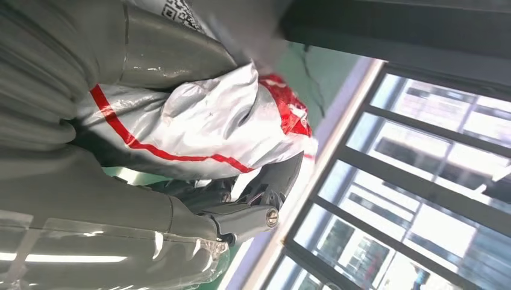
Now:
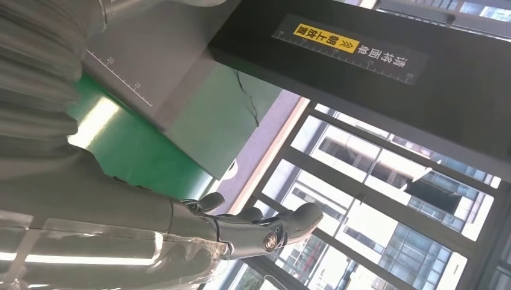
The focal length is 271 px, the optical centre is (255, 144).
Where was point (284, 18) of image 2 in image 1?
out of view
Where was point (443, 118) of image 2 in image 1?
out of view
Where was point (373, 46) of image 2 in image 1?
out of view
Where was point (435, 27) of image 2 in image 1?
out of view
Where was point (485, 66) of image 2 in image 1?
out of view
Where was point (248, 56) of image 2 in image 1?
[326, 27]
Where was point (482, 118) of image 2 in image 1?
out of view
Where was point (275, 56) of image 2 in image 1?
[357, 23]
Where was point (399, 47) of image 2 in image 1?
out of view
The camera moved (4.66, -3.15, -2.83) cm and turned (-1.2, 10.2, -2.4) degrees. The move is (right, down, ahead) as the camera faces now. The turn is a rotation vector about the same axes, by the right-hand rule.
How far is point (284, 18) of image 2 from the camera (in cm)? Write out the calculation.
Match in image 1: out of view, so can't triangulate
Depth by eye ≈ 39.6 cm
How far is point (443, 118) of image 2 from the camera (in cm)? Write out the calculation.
Match in image 1: out of view, so can't triangulate
Depth by eye ≈ 28.7 cm
